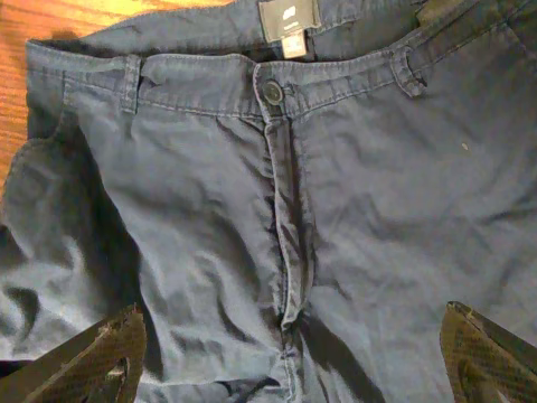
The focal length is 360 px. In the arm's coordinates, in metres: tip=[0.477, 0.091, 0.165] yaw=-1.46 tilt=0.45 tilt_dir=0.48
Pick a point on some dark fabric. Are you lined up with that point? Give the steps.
Dark fabric: pixel (291, 222)
Going straight down, the gripper lands at: (331, 244)
Offset right in the image ≈ -0.027 m
Offset up in the image ≈ 0.017 m
Image right, in the arm's axes = (cos(yaw), sin(yaw)) = (cos(-1.46), sin(-1.46)) = (0.111, -0.994)
Image up, in the arm's axes = (-sin(yaw), cos(yaw)) = (0.994, 0.111)
Move = offset right × image right + offset up × image up = -0.027 × (0.111, -0.994) + 0.017 × (0.994, 0.111) = (0.014, 0.029) m
Goal = tip + move = (0.477, 0.091) + (0.014, 0.029) = (0.491, 0.120) m
Length of the move = √(0.014² + 0.029²) = 0.032 m
Lined up (within 0.02 m)? 0.032 ≥ 0.02, so no
